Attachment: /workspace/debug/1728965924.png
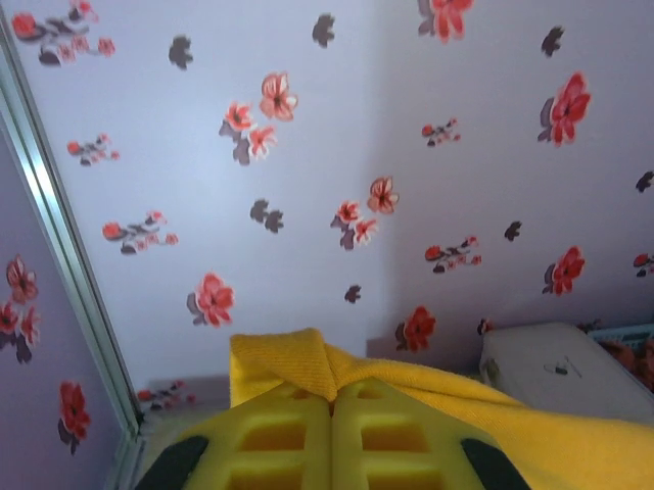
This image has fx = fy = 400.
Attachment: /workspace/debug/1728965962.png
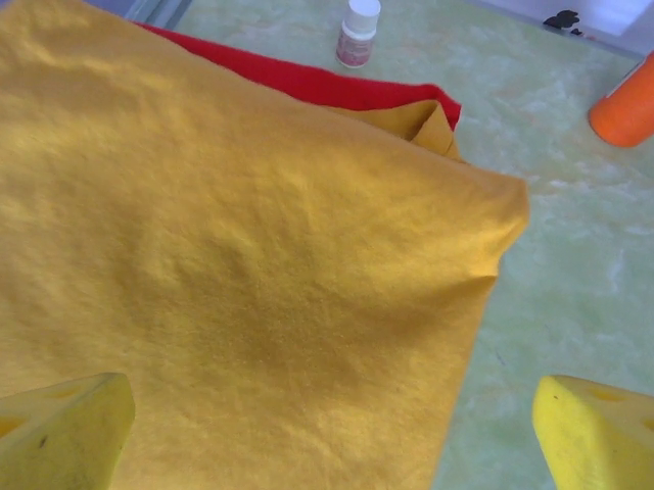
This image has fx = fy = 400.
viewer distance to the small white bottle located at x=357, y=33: 12.3 inches
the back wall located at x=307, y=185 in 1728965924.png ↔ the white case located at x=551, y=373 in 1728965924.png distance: 22.8 inches
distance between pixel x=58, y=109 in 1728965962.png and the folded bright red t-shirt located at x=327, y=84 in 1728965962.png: 5.1 inches
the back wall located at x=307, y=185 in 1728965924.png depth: 26.4 inches
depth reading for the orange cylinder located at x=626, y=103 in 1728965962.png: 12.9 inches
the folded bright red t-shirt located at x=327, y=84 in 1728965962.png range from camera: 8.8 inches
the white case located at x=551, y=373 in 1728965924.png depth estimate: 29.8 inches
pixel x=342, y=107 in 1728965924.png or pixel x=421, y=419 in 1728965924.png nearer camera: Pixel x=421, y=419 in 1728965924.png
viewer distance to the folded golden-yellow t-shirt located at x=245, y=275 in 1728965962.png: 6.6 inches
